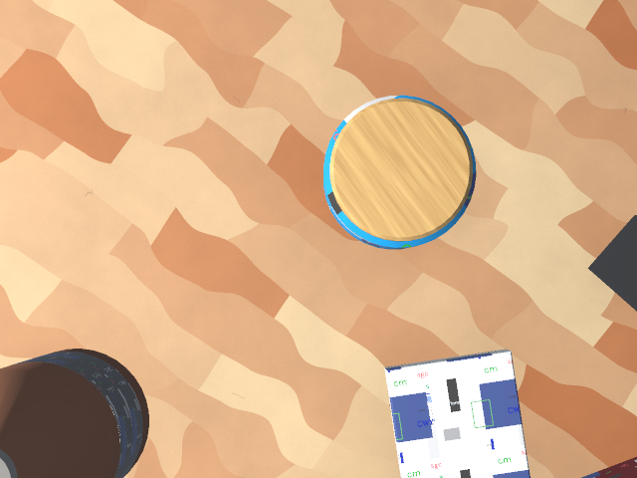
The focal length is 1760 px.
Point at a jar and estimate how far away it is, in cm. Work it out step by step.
Location: (398, 172)
Endpoints: (323, 172), (475, 172)
Size in the image = 475 - 323 = 152 px
Physical size ~ 8.4 cm
Depth = focal length * physical size / size in the image = 1760 * 8.4 / 152 = 97.3 cm
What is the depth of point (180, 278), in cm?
106.4
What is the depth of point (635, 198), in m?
1.06
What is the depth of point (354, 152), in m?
0.96
